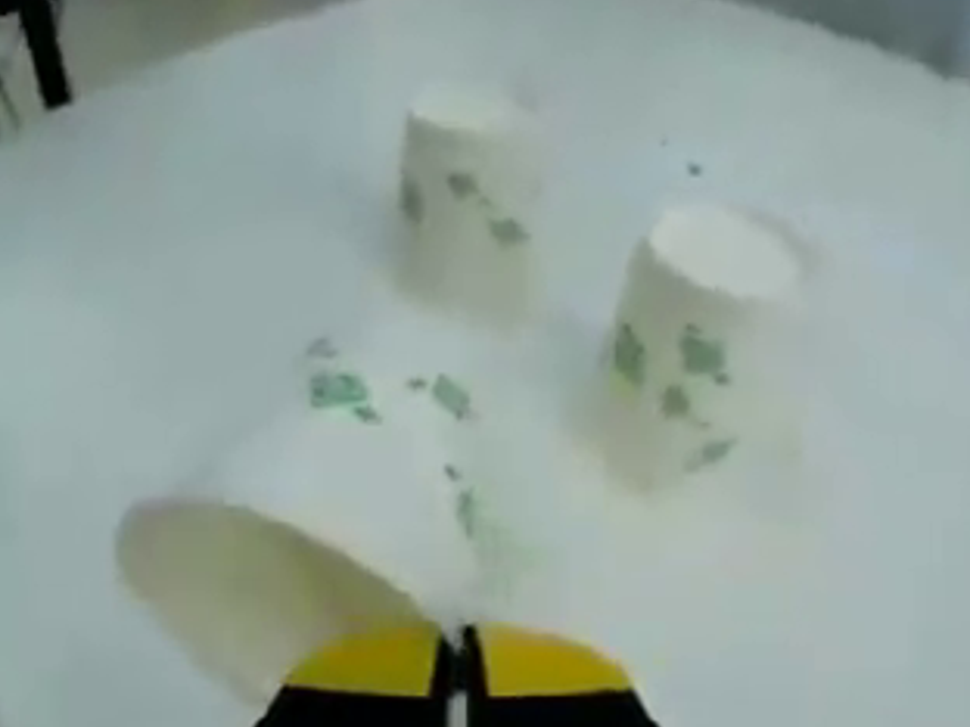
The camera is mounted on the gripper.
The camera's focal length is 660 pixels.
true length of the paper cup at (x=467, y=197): 0.095 m.
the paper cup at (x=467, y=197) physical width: 0.054 m.
